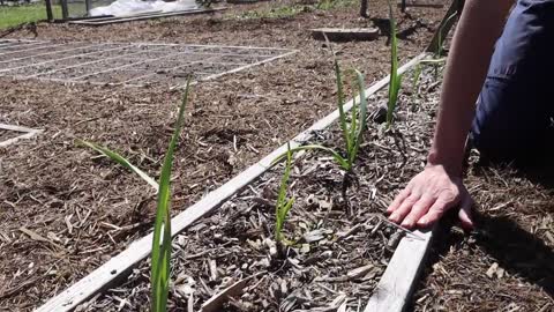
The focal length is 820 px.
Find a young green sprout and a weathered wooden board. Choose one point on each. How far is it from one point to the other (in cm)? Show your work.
Young green sprout: at (345, 126), depth ≈ 177.4 cm
Weathered wooden board: at (345, 34), depth ≈ 427.7 cm
Difference across the image ≈ 60.6 cm
Depth difference = 427.7 - 177.4 = 250.3 cm
Distance = sqrt(difference across the image^2 + depth difference^2) = sqrt(60.6^2 + 250.3^2) = 257.5 cm
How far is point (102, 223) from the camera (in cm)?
170.1
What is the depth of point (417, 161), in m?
1.882
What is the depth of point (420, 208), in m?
1.601
